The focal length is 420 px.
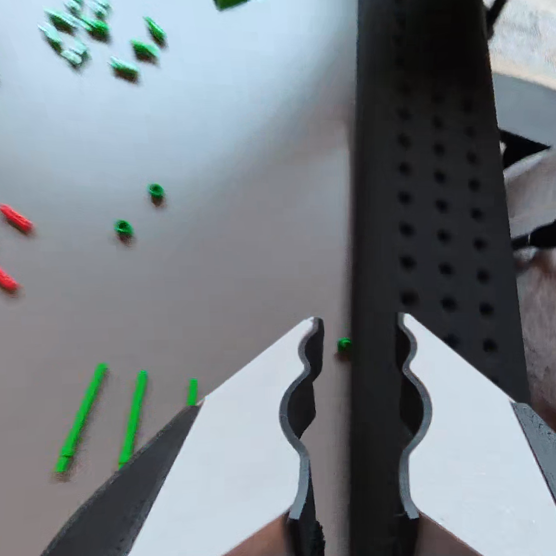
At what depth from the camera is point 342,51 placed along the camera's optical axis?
329 millimetres

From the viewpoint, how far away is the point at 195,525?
0.219 feet

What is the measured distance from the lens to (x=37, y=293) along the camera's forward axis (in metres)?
0.23

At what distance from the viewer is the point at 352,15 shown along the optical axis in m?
0.35

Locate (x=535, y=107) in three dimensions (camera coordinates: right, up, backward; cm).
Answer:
(30.4, 19.5, -48.9)

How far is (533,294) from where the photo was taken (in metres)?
0.25

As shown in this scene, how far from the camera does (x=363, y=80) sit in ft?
0.99

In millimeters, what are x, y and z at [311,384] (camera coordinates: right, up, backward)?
(9, -27, -103)

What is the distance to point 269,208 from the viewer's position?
261 mm

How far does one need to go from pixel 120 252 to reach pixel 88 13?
159 mm

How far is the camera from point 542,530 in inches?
2.13

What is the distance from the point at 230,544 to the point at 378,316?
165 millimetres

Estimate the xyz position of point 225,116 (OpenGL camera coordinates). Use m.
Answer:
(-0.025, 0.091, -0.289)

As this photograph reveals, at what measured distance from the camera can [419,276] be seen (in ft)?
0.74
